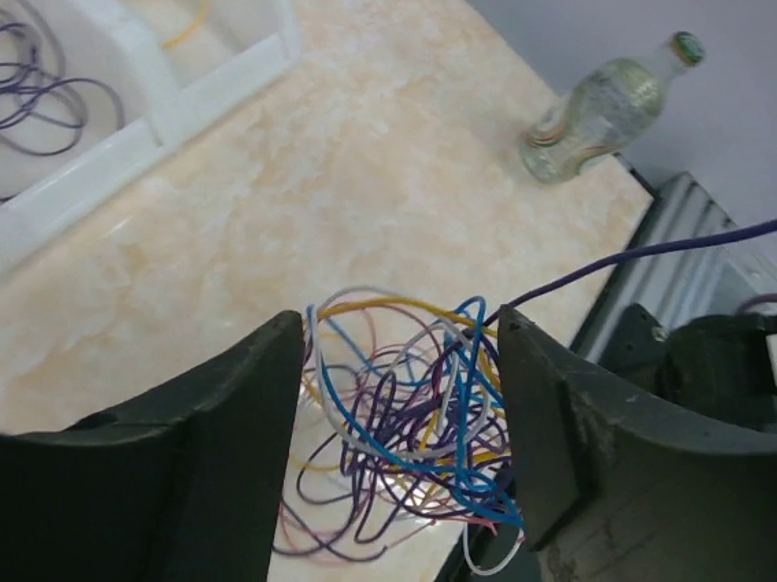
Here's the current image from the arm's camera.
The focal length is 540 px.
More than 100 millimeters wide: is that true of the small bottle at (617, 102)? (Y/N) N
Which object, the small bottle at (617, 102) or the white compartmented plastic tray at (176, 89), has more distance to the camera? the small bottle
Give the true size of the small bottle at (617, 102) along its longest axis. around 17 centimeters
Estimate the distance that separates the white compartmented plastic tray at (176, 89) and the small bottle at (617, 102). around 32 centimeters
